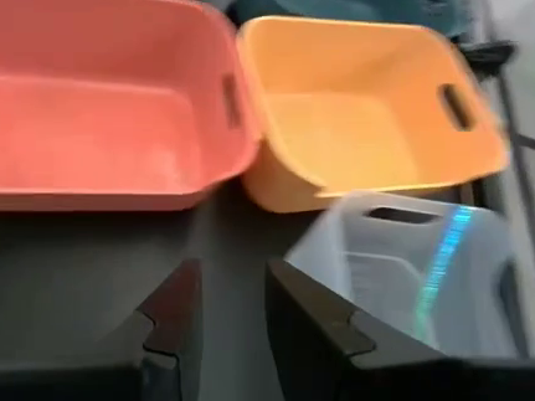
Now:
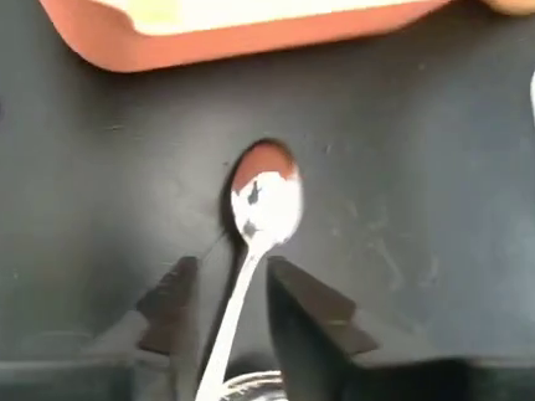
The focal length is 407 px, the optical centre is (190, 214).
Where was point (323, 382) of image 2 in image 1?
on the gripper
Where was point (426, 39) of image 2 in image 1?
[208, 218]
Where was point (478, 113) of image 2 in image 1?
[238, 272]
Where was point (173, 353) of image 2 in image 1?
on the gripper
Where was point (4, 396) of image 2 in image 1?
on the gripper
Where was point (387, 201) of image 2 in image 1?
hidden
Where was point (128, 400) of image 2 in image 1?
on the gripper
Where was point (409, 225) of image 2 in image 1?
hidden
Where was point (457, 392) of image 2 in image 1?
on the gripper
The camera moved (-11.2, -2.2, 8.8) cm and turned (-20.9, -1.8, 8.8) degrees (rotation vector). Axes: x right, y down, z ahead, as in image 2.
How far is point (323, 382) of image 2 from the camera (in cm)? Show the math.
Same point in image 1: it moves with the camera, so can't triangulate
Estimated depth ≈ 7.1 cm
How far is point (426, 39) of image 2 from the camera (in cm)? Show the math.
Same point in image 1: (208, 218)
Lens distortion: small
Without the rotation = (208, 218) rotated by (20.9, 1.8, -8.8) degrees = (211, 59)
Disparity in x = 211 - 426 = -215 px
Pixels from centre = 211 - 190 = 21 px
Depth = (focal length * move right - pixels from centre * move ahead) / disparity = (407 * (-11.2) - 21 * 8.8) / (-215) = (-4558.4 - 184.8) / (-215) = -4743.2 / (-215) = 22.1 cm
